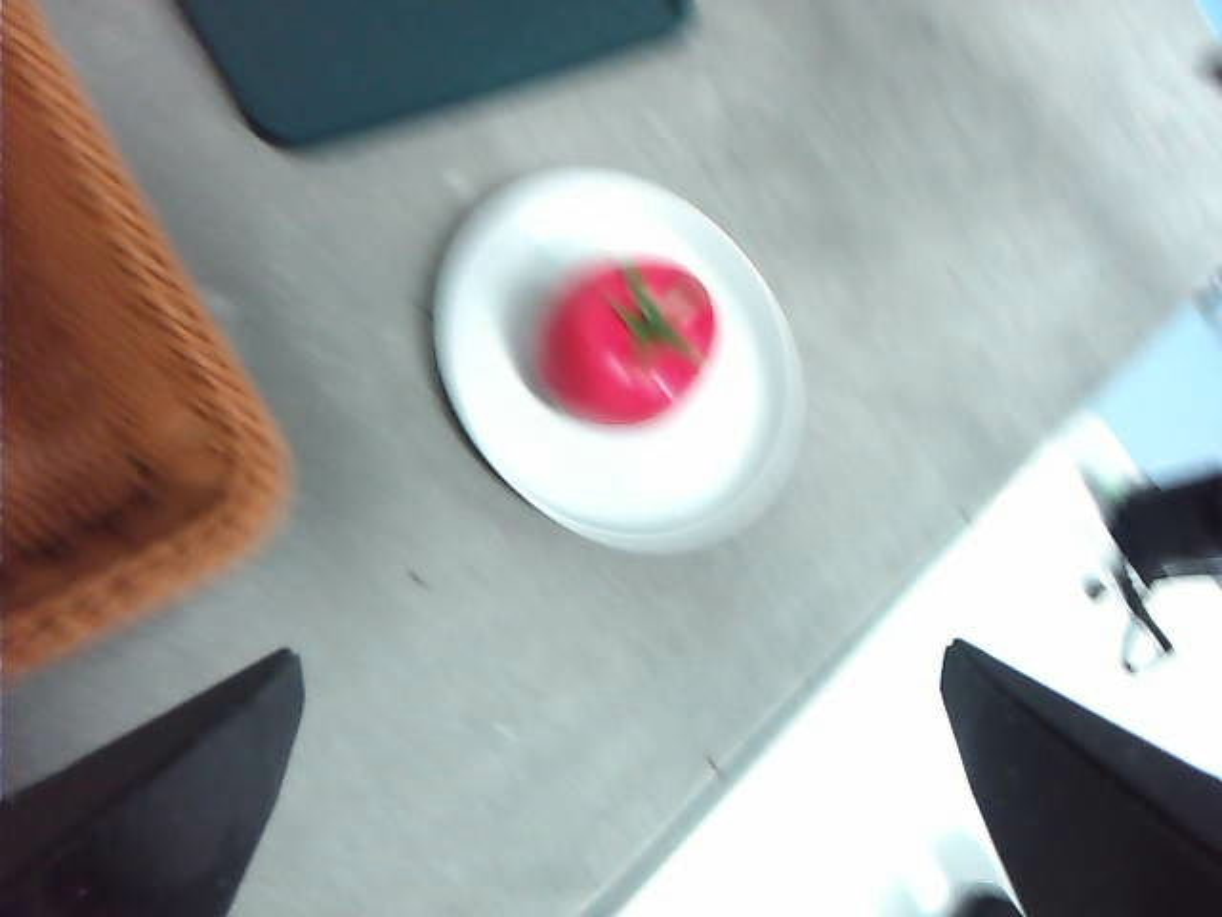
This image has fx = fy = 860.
**Question:** Determine whether the tomato is narrower than 3.6 centimeters. Return a boolean.
**Answer:** False

**Question:** Need the farther of the plate and the tomato from the camera.
**Answer:** The plate

